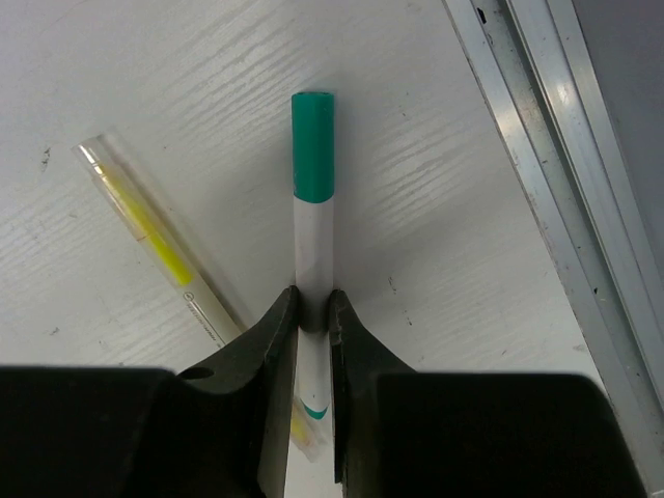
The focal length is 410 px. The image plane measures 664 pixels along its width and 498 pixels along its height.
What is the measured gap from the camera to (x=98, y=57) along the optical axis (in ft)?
0.375

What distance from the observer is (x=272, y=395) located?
7.6 cm

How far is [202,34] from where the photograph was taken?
0.367ft

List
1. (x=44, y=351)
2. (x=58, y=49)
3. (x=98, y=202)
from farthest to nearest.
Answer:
(x=44, y=351) → (x=98, y=202) → (x=58, y=49)

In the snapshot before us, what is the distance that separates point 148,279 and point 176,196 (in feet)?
0.116

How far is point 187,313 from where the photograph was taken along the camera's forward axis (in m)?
0.154

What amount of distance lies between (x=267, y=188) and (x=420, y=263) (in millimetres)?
59

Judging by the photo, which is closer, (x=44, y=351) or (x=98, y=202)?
(x=98, y=202)

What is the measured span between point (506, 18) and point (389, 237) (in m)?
0.073

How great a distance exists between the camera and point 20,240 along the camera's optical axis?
14.0 cm

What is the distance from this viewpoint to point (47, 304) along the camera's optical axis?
15.2 cm

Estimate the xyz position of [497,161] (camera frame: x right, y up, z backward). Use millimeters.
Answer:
(52, 30, -128)

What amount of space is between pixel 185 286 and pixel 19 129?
0.070m

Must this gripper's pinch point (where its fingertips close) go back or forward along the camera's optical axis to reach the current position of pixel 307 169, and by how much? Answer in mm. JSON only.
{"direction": "back", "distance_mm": 33}

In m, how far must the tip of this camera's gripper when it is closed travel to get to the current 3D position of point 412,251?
0.039

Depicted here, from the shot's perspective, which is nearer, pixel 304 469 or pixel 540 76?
pixel 540 76

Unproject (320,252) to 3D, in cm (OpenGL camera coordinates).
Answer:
(-0.4, 0.1, -13.0)

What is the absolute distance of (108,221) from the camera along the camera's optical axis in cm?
13.7

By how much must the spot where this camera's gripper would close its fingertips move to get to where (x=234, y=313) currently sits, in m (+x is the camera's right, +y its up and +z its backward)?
(-0.030, -0.006, -0.003)

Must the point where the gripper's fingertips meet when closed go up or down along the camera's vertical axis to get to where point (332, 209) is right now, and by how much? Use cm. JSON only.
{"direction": "up", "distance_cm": 3.1}

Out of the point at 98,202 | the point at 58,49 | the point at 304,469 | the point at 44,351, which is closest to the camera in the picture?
the point at 58,49

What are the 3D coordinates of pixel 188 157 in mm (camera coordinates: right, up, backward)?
(-45, 31, -127)

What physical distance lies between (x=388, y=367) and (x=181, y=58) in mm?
101

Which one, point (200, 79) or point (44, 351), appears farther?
point (44, 351)

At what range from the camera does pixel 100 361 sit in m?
0.164

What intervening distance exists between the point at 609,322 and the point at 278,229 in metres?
0.138

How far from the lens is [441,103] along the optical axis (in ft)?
0.395
